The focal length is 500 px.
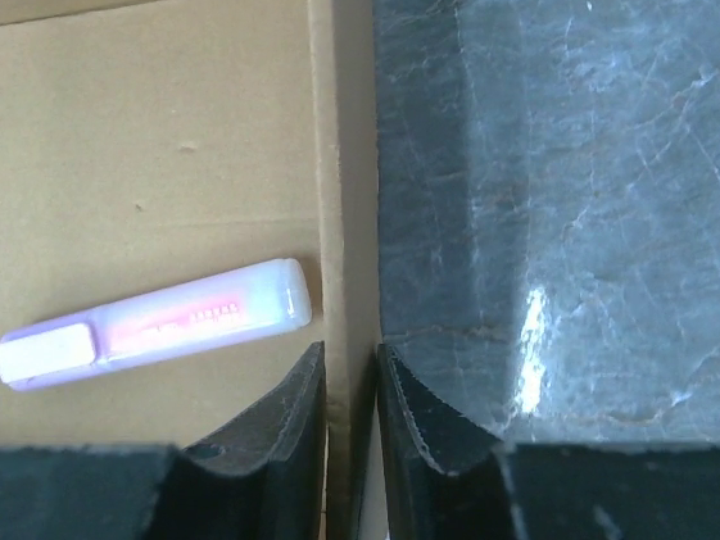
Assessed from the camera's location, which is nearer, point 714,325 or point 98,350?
point 714,325

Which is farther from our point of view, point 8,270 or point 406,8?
point 8,270

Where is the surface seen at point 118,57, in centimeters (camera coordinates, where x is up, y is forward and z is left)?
(7.5, 17.7, 8.5)

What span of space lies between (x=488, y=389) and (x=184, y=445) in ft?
0.358

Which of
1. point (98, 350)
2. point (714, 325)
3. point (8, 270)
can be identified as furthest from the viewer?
point (8, 270)

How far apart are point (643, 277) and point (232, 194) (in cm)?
13.1

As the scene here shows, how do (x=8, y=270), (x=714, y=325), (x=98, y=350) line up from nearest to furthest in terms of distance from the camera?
(x=714, y=325)
(x=98, y=350)
(x=8, y=270)

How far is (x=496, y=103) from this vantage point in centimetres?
15.3

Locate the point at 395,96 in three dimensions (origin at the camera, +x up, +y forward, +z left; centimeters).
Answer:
(5.4, 15.9, -1.1)

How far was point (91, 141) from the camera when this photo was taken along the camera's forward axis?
0.180m

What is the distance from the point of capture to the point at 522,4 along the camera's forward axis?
0.150 m

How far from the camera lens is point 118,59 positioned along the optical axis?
17.7 centimetres

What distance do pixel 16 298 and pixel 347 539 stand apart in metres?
0.161

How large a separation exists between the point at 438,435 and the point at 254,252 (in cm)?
10.5

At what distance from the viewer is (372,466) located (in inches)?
5.13

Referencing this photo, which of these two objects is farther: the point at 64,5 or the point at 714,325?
the point at 64,5

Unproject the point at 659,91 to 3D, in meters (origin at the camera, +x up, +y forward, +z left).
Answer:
(0.051, 0.143, -0.085)

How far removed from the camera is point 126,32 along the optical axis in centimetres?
17.5

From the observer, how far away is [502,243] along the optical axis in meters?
0.154

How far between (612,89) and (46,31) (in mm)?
193

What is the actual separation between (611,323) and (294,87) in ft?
0.402

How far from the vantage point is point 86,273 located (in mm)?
183

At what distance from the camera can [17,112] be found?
0.612 feet
